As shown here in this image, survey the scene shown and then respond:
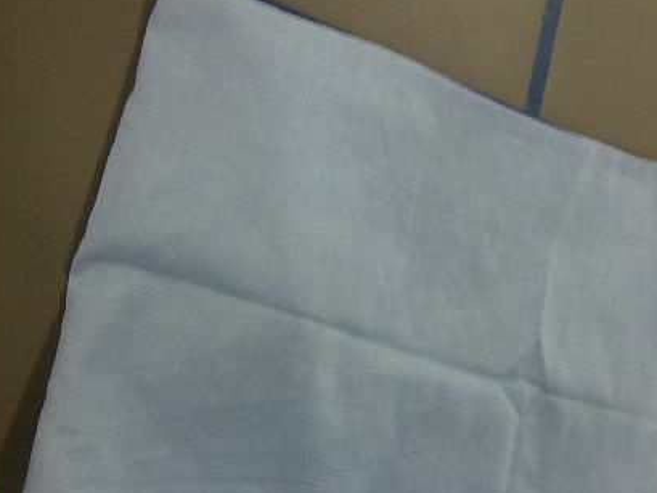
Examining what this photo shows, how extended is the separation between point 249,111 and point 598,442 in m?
0.255

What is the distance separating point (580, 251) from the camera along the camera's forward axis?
0.407 metres

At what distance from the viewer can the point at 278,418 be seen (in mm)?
327

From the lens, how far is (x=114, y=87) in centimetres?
33.5

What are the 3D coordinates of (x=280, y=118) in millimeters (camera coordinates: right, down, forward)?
(-22, -60, 354)

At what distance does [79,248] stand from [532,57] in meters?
0.256

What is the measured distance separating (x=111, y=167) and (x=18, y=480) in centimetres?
13.4

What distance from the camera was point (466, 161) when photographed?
386mm

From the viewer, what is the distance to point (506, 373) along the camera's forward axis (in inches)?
15.17

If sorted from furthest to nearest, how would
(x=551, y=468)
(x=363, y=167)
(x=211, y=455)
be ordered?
(x=551, y=468) > (x=363, y=167) > (x=211, y=455)

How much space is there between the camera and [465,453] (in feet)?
1.218

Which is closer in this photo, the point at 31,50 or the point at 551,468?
the point at 31,50

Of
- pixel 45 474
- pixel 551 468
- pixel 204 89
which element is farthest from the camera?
pixel 551 468

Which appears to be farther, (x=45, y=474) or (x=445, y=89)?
(x=445, y=89)

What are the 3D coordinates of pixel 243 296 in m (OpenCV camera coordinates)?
(-0.039, 0.023, 0.341)

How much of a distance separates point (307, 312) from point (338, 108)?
100 millimetres

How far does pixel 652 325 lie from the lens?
0.419 metres

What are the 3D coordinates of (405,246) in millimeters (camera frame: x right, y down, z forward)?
(39, 0, 371)

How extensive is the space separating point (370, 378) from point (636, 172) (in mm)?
198

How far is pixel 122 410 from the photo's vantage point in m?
0.307

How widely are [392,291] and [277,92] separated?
0.110 metres

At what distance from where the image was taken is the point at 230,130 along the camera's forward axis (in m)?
0.345

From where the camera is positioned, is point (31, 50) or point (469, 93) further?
point (469, 93)
